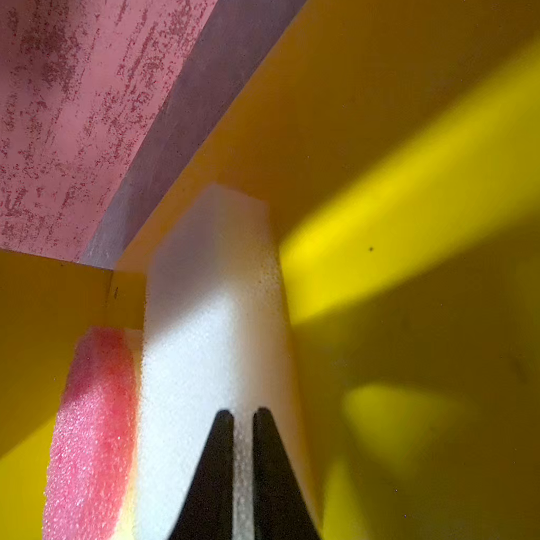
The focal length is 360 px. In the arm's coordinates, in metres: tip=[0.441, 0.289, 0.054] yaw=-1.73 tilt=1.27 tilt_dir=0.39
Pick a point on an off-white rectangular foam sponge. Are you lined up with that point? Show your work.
Off-white rectangular foam sponge: at (218, 360)
Going straight down, the gripper lands at: (293, 429)
Error right in the image ≈ -0.005 m
Error up in the image ≈ 0.016 m
Image right, in the arm's axes = (cos(yaw), sin(yaw)) = (cos(-1.73), sin(-1.73)) = (-0.159, -0.987)
Image up, in the arm's axes = (-sin(yaw), cos(yaw)) = (0.987, -0.159)
Move = error right × image right + error up × image up = -0.005 × (-0.159, -0.987) + 0.016 × (0.987, -0.159) = (0.017, 0.002) m
Target = tip + move = (0.441, 0.289) + (0.017, 0.002) = (0.458, 0.291) m
Length of the move = √(0.017² + 0.002²) = 0.017 m
Lined up (within 0.02 m)? 0.017 < 0.02, so yes
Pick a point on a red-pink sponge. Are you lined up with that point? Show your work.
Red-pink sponge: at (94, 428)
Going straight down, the gripper lands at: (293, 429)
Error right in the image ≈ -0.095 m
Error up in the image ≈ 0.001 m
Image right, in the arm's axes = (cos(yaw), sin(yaw)) = (cos(-1.73), sin(-1.73)) = (-0.159, -0.987)
Image up, in the arm's axes = (-sin(yaw), cos(yaw)) = (0.987, -0.159)
Move = error right × image right + error up × image up = -0.095 × (-0.159, -0.987) + 0.001 × (0.987, -0.159) = (0.016, 0.094) m
Target = tip + move = (0.441, 0.289) + (0.016, 0.094) = (0.457, 0.383) m
Length of the move = √(0.016² + 0.094²) = 0.095 m
Lined up (within 0.02 m)? 0.095 ≥ 0.02, so no
